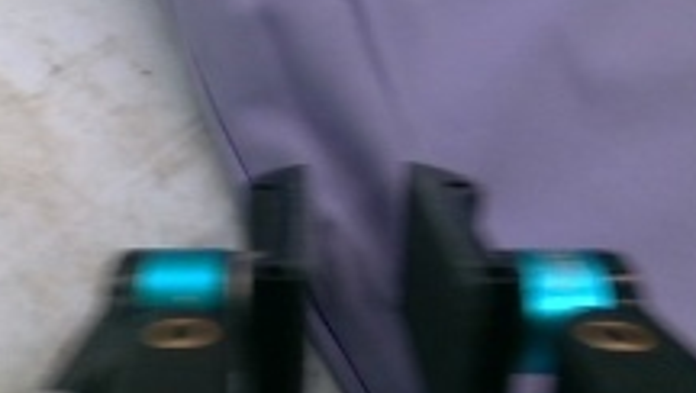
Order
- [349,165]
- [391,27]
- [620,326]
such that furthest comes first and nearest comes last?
[391,27], [349,165], [620,326]

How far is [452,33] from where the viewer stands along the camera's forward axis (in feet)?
0.441

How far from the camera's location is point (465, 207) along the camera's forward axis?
89 millimetres

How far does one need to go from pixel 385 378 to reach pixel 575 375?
32 millimetres

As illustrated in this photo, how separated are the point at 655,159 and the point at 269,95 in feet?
0.226

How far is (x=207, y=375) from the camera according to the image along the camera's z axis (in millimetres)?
65

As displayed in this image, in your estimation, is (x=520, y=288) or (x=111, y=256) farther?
(x=111, y=256)

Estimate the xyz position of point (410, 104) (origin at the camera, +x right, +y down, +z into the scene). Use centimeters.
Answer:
(1.0, -1.5, 11.9)

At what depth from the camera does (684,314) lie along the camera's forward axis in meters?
0.108

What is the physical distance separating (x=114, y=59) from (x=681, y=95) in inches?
4.27

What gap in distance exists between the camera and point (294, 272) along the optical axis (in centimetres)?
7.6

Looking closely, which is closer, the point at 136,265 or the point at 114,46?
the point at 136,265

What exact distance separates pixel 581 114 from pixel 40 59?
0.100 meters

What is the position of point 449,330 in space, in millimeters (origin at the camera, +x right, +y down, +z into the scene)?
(11, 15, 81)

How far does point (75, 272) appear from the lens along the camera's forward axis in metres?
0.108

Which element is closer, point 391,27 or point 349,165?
point 349,165

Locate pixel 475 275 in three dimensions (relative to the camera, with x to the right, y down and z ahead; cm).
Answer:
(1.4, 0.9, 7.7)

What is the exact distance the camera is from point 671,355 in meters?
0.069

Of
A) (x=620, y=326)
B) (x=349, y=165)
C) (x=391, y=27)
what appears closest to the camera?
(x=620, y=326)

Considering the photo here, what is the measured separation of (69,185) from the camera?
0.115 m

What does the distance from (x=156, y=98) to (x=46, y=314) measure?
0.045 metres

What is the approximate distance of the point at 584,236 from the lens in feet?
0.371

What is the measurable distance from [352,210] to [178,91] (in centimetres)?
4.2
